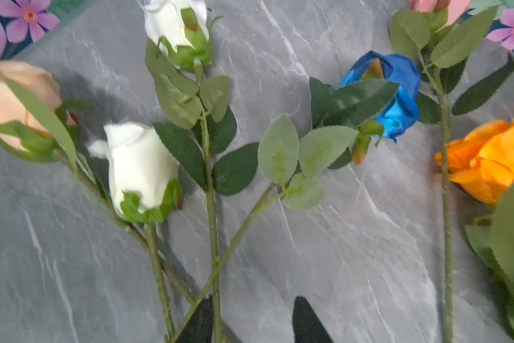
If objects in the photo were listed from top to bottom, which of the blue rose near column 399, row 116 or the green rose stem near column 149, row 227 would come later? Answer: the green rose stem
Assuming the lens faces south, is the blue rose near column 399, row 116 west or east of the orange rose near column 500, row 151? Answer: east
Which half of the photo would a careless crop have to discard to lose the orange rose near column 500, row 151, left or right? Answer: right
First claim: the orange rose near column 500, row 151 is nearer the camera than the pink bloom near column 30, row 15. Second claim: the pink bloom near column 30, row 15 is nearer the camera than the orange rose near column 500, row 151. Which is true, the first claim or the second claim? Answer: the first claim
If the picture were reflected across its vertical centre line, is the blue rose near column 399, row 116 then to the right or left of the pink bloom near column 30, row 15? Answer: left
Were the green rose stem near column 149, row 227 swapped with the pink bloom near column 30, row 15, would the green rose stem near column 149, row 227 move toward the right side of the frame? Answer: no
